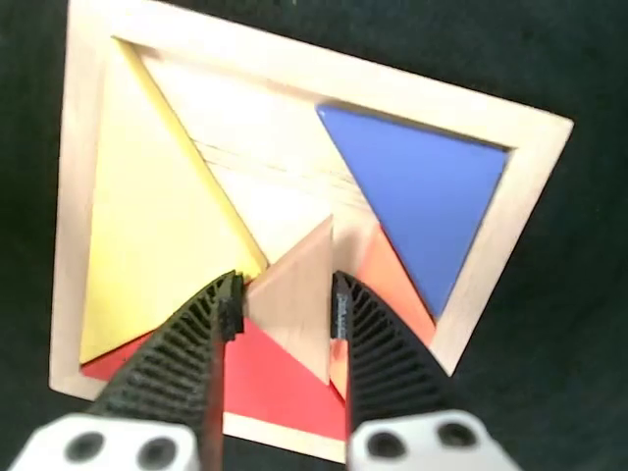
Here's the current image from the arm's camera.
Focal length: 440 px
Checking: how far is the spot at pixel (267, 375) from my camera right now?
14.3 cm
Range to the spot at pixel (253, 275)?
13.0 cm
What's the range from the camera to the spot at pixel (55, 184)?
13.2 cm
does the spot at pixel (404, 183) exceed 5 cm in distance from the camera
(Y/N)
Y
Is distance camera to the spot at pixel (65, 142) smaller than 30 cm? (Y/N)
Y
